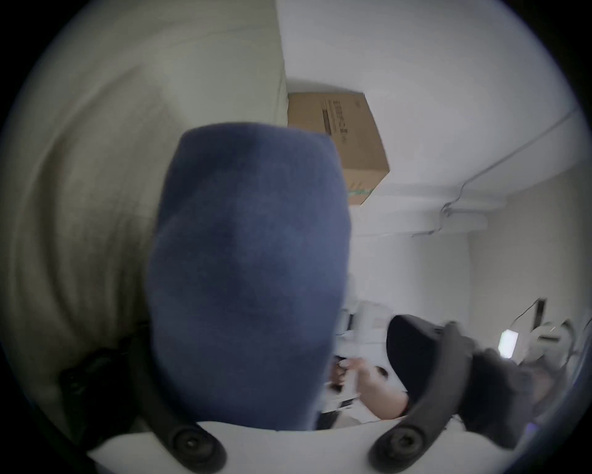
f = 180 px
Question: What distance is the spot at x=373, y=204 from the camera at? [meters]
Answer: Looks like 2.69 m.

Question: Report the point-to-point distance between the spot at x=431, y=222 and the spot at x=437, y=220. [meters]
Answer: Close to 0.19 m.

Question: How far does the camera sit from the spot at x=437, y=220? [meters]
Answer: Close to 2.78 m.

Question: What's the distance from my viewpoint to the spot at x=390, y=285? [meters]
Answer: Maybe 2.74 m.

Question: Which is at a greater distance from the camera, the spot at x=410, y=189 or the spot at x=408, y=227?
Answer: The spot at x=408, y=227 is more distant.

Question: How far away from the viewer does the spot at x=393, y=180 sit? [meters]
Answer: It's roughly 2.04 m from the lens.

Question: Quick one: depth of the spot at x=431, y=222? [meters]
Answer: Roughly 2.79 m.

